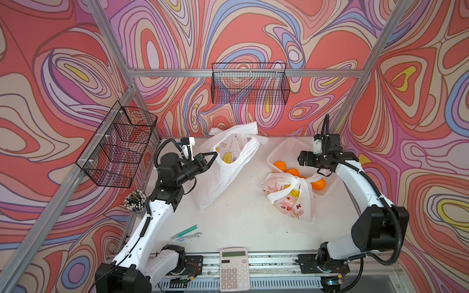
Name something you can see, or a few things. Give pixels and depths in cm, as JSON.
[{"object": "green pen", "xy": [173, 236], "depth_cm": 81.2}, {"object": "white desk calculator", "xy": [234, 266], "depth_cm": 73.0}, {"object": "cup of pens", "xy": [133, 199], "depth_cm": 77.1}]
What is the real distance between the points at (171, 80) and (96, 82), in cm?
34.0
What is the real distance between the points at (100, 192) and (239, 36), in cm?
91.2
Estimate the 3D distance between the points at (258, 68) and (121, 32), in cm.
63.7
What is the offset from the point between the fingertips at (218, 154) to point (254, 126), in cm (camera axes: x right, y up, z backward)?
15.1, 12.2, -5.0
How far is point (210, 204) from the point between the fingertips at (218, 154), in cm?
25.9
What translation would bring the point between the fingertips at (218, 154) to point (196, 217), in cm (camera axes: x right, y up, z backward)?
-11.1, -28.5, -10.7
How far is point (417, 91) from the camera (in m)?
0.66
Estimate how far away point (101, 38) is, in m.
0.75
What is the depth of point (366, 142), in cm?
91.5
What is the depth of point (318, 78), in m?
0.96
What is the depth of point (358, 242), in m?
0.47
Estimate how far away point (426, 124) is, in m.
0.63
